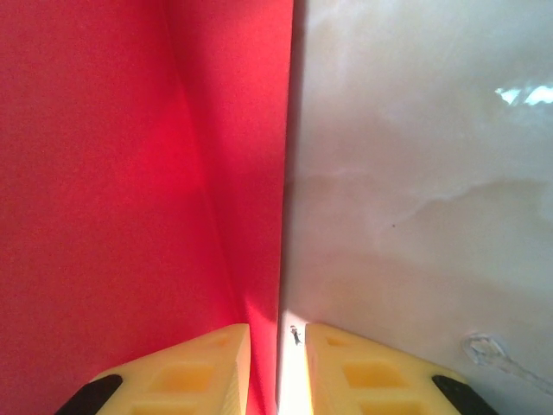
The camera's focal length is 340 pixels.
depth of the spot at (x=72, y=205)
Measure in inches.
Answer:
~2.7 in
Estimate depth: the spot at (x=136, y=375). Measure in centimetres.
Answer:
~6.4 cm
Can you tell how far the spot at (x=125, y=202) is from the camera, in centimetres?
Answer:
~7.6 cm
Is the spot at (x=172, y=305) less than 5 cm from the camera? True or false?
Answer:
false
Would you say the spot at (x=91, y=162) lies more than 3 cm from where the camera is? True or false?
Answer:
true
